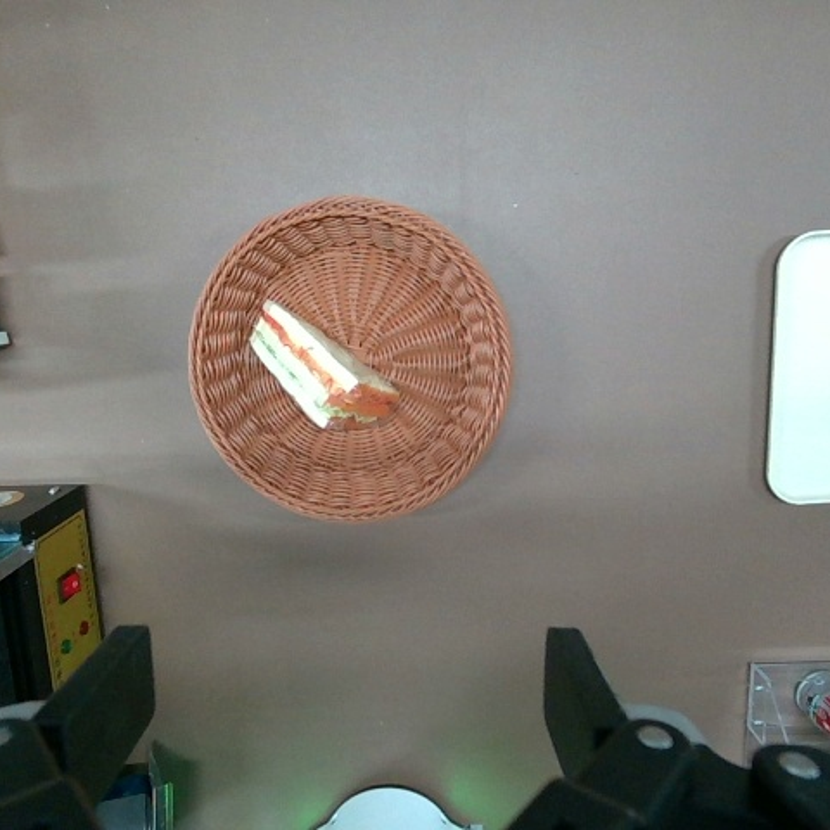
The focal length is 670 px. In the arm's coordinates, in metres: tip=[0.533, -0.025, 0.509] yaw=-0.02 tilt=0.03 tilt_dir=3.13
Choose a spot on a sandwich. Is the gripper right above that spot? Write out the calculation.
Sandwich: at (320, 365)
Spot straight below the gripper: (406, 393)
Error right in the picture ~ -0.069 m
Error up in the picture ~ 0.035 m
Picture right, in the arm's axes = (cos(yaw), sin(yaw)) = (cos(-0.02), sin(-0.02)) = (1.000, -0.020)
Picture up, in the arm's axes = (-sin(yaw), cos(yaw)) = (0.020, 1.000)
Move = error right * picture right + error up * picture up = -0.069 * (1.000, -0.020) + 0.035 * (0.020, 1.000) = (-0.068, 0.036) m
New position = tip + move = (0.533, -0.025) + (-0.068, 0.036) = (0.465, 0.011) m
Distance to move = sqrt((-0.068)**2 + 0.036**2) = 0.077 m
Lined up (within 0.02 m)? 0.077 >= 0.02, so no
